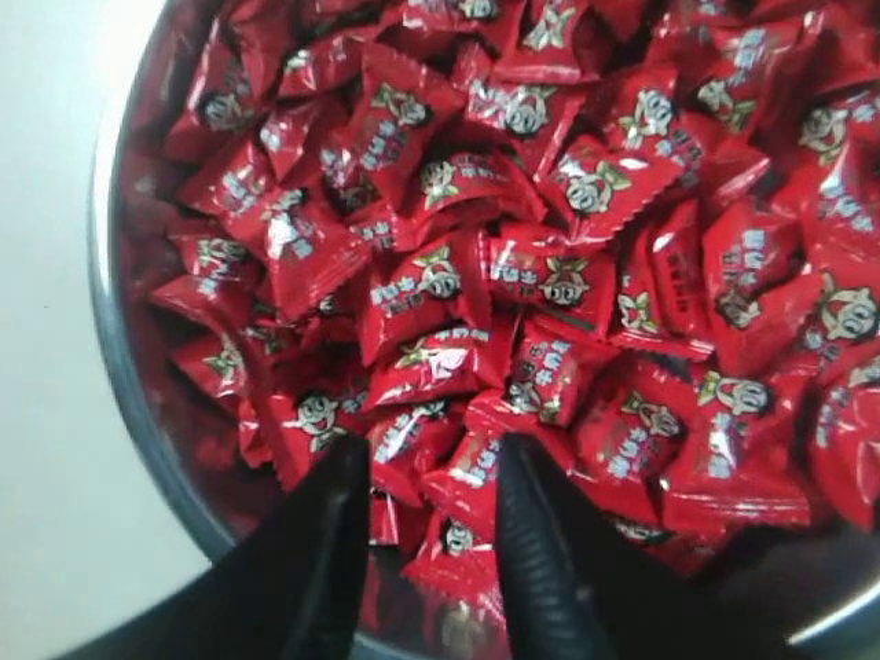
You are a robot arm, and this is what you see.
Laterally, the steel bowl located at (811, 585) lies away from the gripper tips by 0.07 m right.
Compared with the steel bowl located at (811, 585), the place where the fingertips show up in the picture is higher.
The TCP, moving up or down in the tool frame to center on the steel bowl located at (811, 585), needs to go 0.03 m down.
